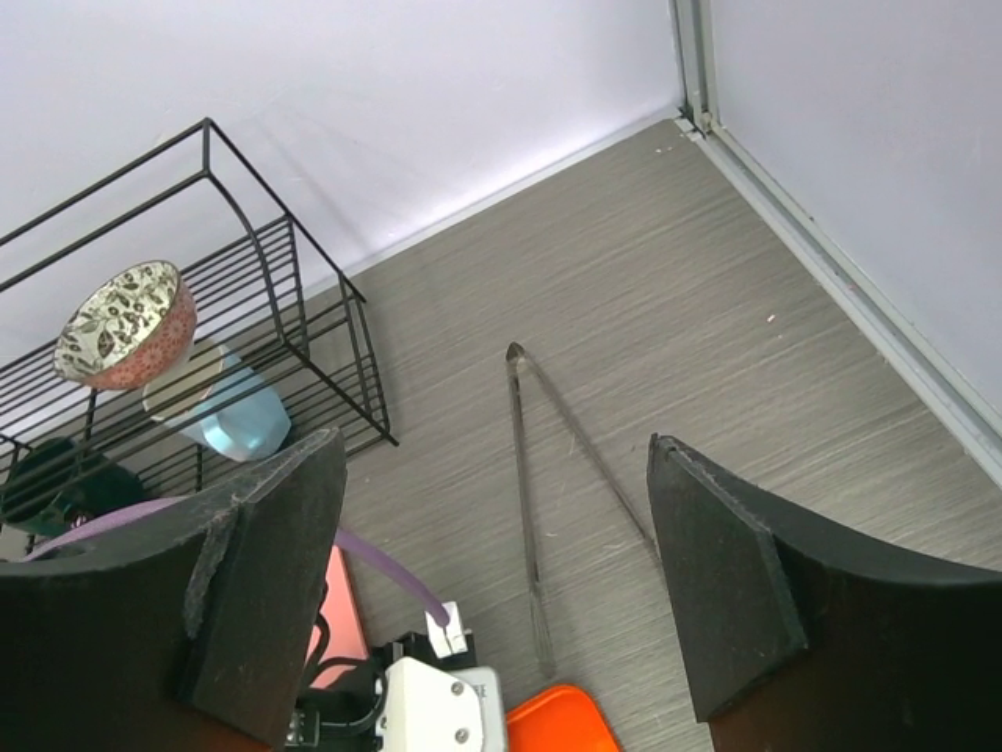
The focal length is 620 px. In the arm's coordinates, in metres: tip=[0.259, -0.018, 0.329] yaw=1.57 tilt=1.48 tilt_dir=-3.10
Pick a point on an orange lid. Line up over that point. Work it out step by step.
Orange lid: pixel (561, 719)
Spot straight below the gripper: (672, 661)
Error right in the image ≈ -0.075 m
Error up in the image ≈ -0.032 m
Image right, in the arm's axes = (cos(yaw), sin(yaw)) = (cos(1.57), sin(1.57)) = (0.001, 1.000)
Image up, in the arm's axes = (-sin(yaw), cos(yaw)) = (-1.000, 0.001)
Move = error right × image right + error up × image up = -0.075 × (0.001, 1.000) + (-0.032) × (-1.000, 0.001) = (0.032, -0.075) m
New position = tip + move = (0.259, -0.018) + (0.032, -0.075) = (0.291, -0.093) m
Distance to move = √(0.032² + (-0.075)²) = 0.082 m
Lined up before the move (within 0.02 m)? 0.082 ≥ 0.02, so no
